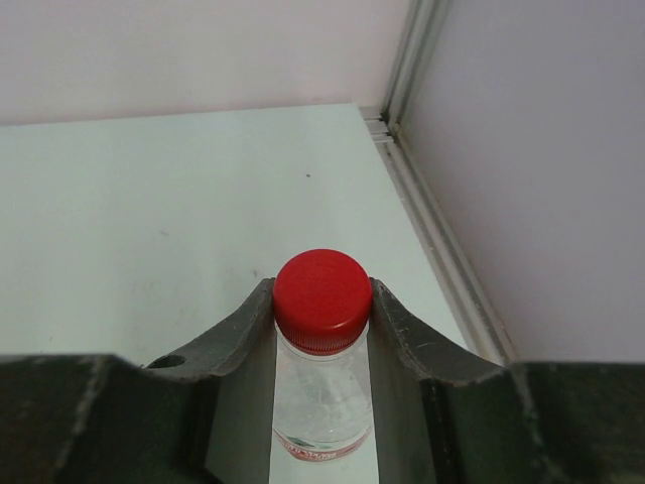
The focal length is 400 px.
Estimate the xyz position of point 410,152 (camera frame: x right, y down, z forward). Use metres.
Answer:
(0.112, -0.123, 0.529)

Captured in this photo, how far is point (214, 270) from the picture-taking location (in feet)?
1.190

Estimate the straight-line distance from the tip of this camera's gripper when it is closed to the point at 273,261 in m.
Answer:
0.232

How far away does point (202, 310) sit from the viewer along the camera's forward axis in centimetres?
34.0

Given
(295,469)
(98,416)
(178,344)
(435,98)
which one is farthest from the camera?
(435,98)

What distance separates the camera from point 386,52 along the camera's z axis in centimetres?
49.6

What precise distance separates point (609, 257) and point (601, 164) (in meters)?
0.068

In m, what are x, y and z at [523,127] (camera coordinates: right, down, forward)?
(0.176, -0.105, 0.350)

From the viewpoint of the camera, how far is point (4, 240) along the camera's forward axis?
35.3 cm

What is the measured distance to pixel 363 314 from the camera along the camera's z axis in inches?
4.94

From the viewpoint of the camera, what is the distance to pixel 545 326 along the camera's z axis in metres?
0.354

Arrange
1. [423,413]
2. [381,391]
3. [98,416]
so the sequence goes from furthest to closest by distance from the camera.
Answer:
[381,391] > [423,413] > [98,416]

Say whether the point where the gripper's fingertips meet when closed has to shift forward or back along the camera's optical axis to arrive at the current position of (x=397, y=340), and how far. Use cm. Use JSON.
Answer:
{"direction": "back", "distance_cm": 6.1}

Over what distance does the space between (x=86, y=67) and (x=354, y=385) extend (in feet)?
1.438

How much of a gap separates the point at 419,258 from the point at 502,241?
0.084m

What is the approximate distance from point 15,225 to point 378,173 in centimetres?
36.9

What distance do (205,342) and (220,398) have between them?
1.15 inches

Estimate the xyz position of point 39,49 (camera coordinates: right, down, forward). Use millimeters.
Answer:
(-286, -194, 388)

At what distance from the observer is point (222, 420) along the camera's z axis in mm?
62

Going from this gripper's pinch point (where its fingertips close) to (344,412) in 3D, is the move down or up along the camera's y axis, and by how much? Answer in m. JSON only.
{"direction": "down", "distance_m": 0.057}

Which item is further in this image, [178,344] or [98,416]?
[178,344]

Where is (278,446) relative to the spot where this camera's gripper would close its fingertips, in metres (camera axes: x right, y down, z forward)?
(-0.034, 0.131, 0.137)

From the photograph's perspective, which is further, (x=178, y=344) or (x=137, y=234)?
(x=137, y=234)

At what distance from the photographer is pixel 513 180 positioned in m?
0.371

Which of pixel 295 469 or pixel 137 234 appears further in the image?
pixel 137 234

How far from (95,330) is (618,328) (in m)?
0.405

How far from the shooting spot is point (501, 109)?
1.225ft
